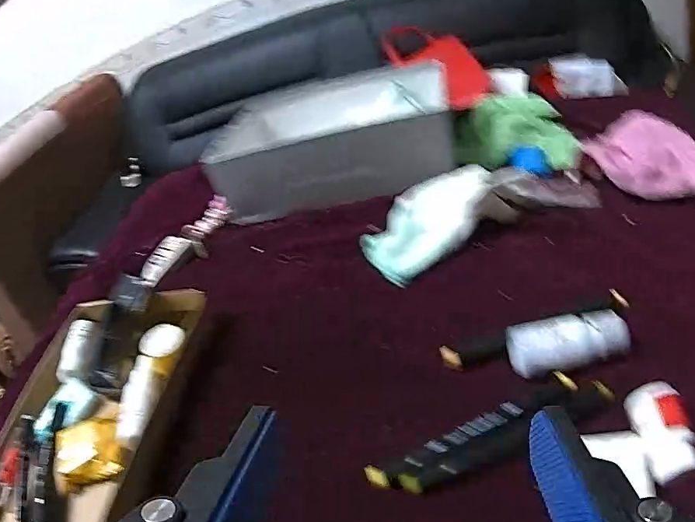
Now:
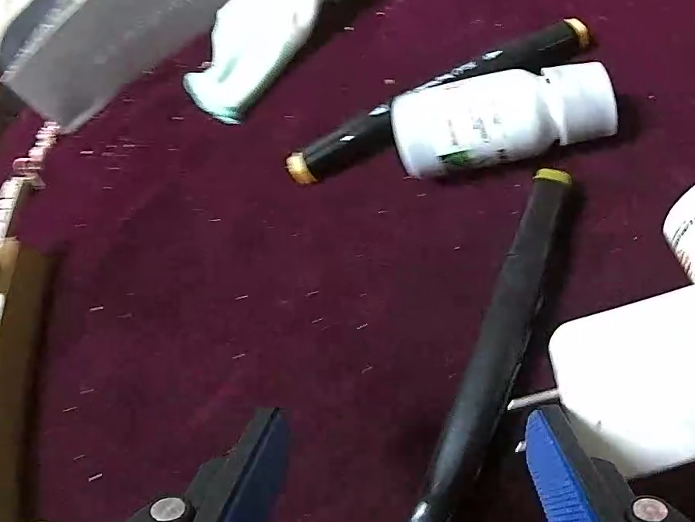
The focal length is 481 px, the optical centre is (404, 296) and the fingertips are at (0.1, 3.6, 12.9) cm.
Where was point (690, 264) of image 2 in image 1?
[633, 422]
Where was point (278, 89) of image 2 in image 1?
[431, 274]
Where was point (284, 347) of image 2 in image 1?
[403, 456]
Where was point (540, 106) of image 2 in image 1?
[591, 343]
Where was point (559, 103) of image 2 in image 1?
[601, 342]
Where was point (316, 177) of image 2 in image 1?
[463, 365]
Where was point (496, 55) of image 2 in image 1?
[573, 305]
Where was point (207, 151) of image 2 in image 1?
[372, 298]
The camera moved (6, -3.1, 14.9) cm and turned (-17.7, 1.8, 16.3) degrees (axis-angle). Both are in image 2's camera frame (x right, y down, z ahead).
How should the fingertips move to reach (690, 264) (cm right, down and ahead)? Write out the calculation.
Same point in image 1: (633, 422)
Lens distortion: too large to triangulate
Depth by eye ≈ 11.6 cm
Right of the camera ≈ 8.0 cm
Down from the camera ≈ -0.9 cm
From the fingertips = (right, down, depth) - fingertips = (8.0, -0.9, 11.6) - (0.1, 3.6, 12.9) = (7.9, -4.5, -1.3) cm
Between the fingers? no
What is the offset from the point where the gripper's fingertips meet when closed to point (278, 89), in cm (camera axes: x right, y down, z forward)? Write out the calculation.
Same point in image 1: (431, 274)
Lens distortion: too large to triangulate
Depth by eye ≈ 25.1 cm
Right of the camera ≈ -7.2 cm
Down from the camera ≈ -11.9 cm
From the fingertips = (right, down, depth) - fingertips = (-7.2, -11.9, 25.1) - (0.1, 3.6, 12.9) = (-7.3, -15.5, 12.2) cm
Between the fingers? no
